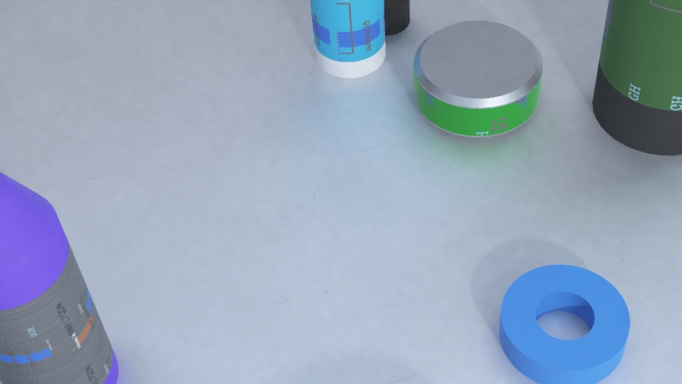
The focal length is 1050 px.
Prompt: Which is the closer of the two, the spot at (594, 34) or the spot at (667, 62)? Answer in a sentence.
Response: Comparing the spot at (594, 34) with the spot at (667, 62), the nearer to the camera is the spot at (667, 62).

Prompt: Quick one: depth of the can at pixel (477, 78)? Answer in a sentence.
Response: From where the picture was taken, the can at pixel (477, 78) is about 67.7 cm away.

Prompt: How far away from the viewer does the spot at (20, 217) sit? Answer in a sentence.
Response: The camera sees the spot at (20, 217) at a depth of 47.2 cm.

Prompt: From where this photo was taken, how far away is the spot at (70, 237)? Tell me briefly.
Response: The depth of the spot at (70, 237) is 65.6 cm.

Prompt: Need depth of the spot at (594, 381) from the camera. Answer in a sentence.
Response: From where the picture was taken, the spot at (594, 381) is about 56.3 cm away.

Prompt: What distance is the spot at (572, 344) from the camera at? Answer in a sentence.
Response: The z-distance from the camera to the spot at (572, 344) is 56.0 cm.

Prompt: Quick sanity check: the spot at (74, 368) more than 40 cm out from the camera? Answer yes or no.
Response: yes

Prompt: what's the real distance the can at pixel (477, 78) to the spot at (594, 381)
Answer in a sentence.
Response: A straight line from the can at pixel (477, 78) to the spot at (594, 381) would be 21.4 cm long.

